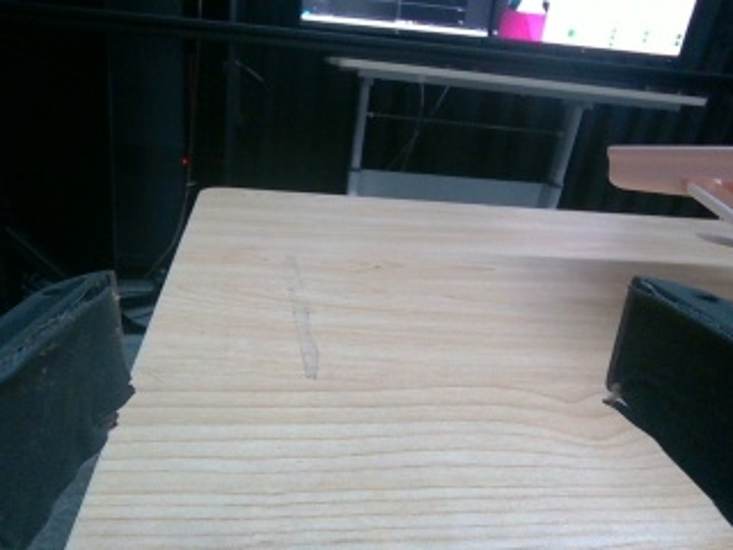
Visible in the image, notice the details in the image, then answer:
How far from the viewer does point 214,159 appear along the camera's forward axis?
1264 mm

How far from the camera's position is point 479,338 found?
0.285 metres

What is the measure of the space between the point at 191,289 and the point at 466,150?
1.313 m

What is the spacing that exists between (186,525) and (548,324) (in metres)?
0.235

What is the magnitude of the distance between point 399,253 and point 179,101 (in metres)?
1.010

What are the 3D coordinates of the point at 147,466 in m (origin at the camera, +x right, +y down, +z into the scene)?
(-0.077, 0.067, 0.168)

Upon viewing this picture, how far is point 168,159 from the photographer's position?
122.2cm

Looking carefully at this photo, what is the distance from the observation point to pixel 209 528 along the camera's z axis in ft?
0.492

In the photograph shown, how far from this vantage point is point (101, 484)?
157 millimetres

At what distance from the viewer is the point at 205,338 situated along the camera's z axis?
24.7cm

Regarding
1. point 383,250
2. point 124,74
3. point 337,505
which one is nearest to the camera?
point 337,505

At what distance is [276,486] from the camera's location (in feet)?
0.554

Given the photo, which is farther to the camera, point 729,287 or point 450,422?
point 729,287

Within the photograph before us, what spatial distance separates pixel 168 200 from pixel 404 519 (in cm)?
125.0

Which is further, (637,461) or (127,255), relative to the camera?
(127,255)

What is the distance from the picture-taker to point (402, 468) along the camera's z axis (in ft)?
0.609

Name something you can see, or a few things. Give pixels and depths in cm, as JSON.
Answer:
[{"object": "pink lid", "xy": [711, 173], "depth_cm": 31.4}]

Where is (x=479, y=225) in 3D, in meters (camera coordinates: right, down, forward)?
(0.105, -0.046, 0.479)
